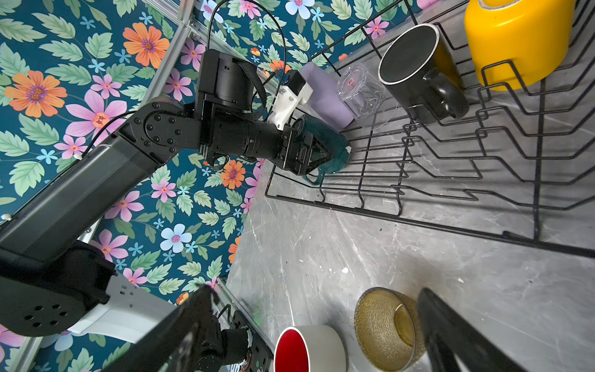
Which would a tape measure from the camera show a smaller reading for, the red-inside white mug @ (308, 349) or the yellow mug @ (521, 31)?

the yellow mug

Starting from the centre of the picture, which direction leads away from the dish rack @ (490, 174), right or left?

left

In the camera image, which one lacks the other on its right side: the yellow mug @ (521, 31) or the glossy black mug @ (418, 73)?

the yellow mug

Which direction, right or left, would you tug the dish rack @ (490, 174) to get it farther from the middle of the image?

right

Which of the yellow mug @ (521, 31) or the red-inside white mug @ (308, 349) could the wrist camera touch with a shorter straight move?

the yellow mug

